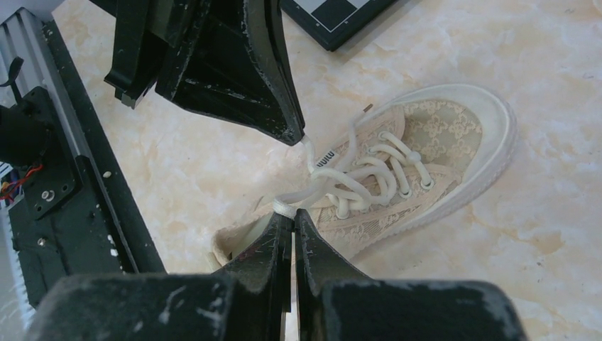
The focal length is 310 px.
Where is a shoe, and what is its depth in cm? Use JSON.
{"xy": [421, 155], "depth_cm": 23.2}
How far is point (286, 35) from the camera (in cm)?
34.7
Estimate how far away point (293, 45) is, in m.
0.34
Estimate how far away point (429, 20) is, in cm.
30.2
